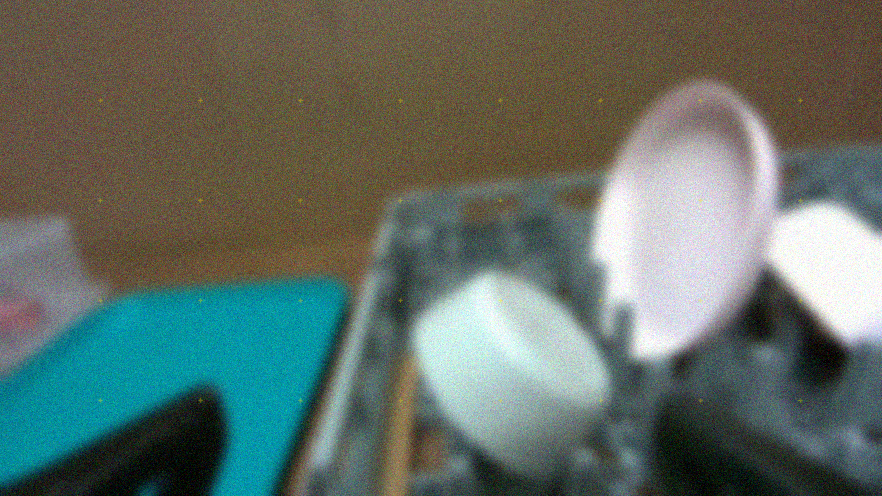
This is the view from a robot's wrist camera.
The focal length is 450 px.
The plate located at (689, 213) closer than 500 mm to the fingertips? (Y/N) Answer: Y.
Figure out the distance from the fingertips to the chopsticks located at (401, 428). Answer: 216 mm.
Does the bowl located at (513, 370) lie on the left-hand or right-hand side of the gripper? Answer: Right.
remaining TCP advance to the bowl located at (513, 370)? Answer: 94 mm.
